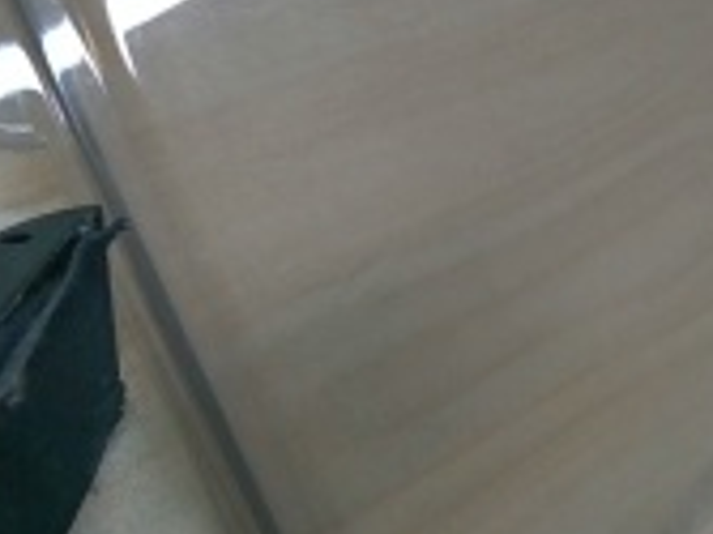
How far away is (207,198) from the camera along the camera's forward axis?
122 mm

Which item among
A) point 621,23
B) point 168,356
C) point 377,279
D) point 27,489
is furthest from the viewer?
point 621,23

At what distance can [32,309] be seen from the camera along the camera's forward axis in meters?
0.074

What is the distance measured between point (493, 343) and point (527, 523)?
25mm

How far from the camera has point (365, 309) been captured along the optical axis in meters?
0.127

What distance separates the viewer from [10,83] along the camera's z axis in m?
0.115

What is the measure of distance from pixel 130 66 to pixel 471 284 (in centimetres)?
5.7

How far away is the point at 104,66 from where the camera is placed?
12.2cm

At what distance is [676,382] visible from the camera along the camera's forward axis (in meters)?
0.149

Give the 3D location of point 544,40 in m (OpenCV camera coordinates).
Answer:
(0.034, -0.041, 0.165)

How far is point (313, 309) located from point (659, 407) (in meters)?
0.059

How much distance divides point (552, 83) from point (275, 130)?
0.057 metres

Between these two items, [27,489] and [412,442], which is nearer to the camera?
[27,489]

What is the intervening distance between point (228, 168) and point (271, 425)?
0.114 feet

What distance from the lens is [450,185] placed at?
0.142 metres

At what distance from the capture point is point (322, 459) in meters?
0.116

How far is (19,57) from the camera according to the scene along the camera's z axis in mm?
117

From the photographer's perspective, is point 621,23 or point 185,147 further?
point 621,23

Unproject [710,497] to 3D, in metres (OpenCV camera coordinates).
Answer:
(0.054, 0.035, 0.143)

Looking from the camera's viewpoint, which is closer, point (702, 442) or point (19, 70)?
point (19, 70)

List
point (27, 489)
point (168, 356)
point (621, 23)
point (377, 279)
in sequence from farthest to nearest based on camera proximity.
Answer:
point (621, 23) > point (377, 279) > point (168, 356) > point (27, 489)

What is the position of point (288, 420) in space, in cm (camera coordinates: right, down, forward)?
(-0.8, 1.9, 11.6)
